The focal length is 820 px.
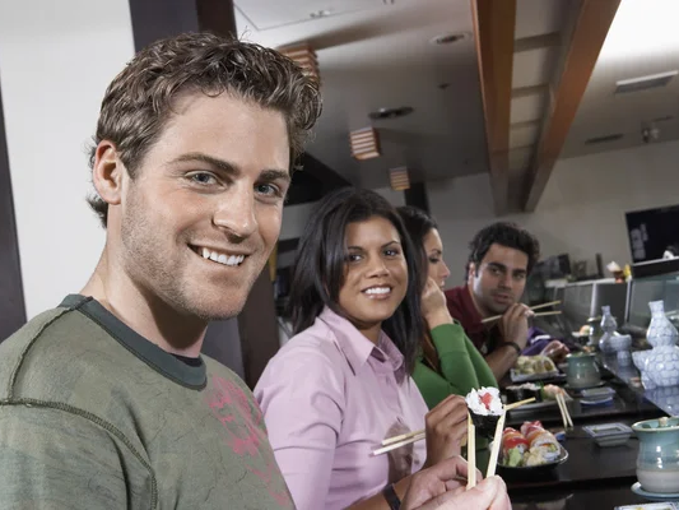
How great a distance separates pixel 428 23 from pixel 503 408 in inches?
190

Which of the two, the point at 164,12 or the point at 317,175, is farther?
the point at 317,175

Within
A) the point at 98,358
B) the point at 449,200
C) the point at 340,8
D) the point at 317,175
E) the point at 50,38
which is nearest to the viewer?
the point at 98,358

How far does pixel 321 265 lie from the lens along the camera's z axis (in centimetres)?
221

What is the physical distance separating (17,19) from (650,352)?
2185 millimetres

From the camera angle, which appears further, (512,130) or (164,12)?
(512,130)

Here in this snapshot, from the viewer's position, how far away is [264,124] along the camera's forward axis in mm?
964

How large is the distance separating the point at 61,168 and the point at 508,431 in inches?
54.7

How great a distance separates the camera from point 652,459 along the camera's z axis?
1.69 m

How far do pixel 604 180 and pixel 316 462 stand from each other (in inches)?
556

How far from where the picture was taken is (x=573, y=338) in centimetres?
643

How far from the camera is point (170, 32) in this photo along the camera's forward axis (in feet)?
5.82

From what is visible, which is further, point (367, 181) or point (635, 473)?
point (367, 181)

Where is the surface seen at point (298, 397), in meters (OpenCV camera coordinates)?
(-0.09, 0.30, 1.75)

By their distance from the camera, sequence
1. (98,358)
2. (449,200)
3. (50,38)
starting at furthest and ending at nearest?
(449,200) → (50,38) → (98,358)

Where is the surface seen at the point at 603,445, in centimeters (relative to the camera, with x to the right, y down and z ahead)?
(73, 53, 227)

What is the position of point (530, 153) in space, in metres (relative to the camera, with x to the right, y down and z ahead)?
(2.29, -1.22, 9.86)

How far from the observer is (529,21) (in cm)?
546

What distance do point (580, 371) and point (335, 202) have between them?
177 cm

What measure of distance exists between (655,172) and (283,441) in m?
14.2

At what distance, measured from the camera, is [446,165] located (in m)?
13.3

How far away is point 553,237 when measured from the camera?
49.6 feet

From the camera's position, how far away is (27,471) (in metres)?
0.63
